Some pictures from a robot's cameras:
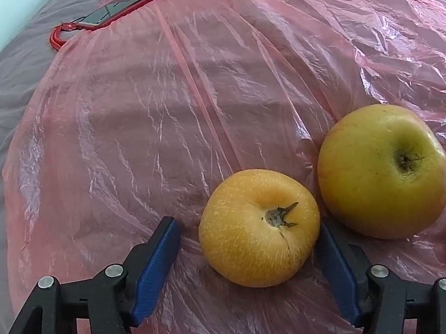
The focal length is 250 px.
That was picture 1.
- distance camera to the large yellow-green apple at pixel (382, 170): 9 cm
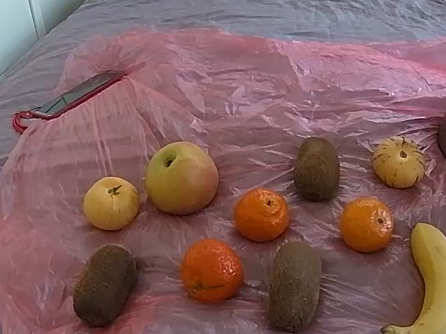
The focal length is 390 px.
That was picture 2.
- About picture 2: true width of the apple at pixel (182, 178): 7 cm
